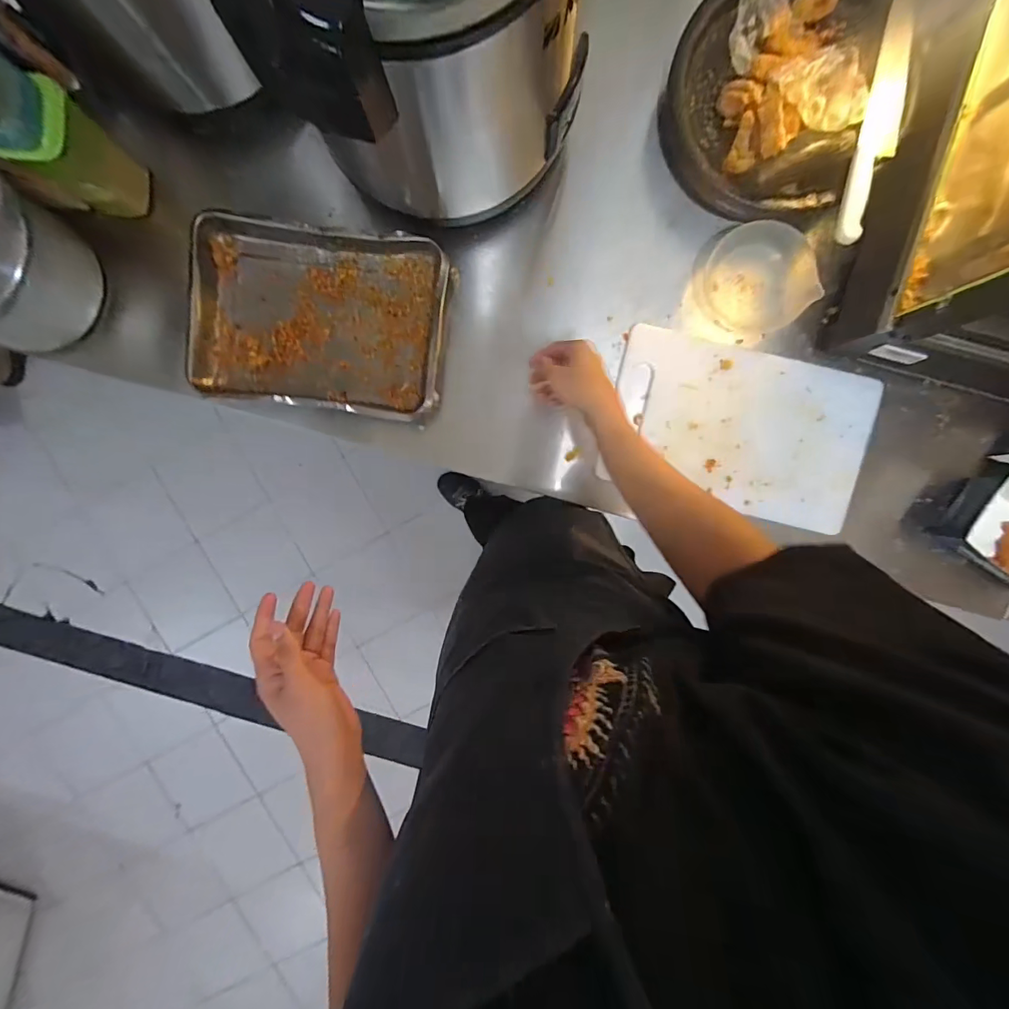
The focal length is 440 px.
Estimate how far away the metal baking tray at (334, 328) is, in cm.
69.4
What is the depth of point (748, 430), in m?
0.683
